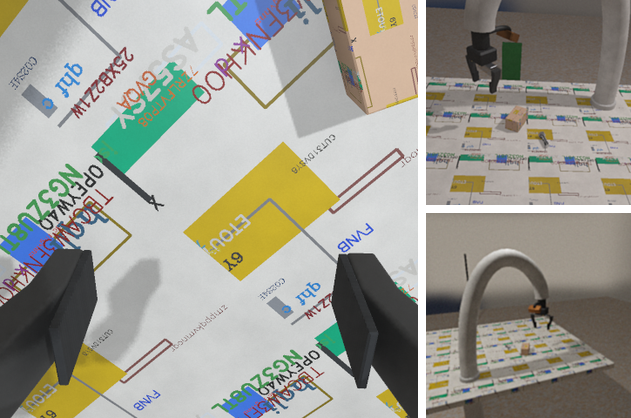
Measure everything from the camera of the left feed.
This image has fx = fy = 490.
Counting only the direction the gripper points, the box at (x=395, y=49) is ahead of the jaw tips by 4 in.
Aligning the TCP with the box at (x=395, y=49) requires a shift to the right.
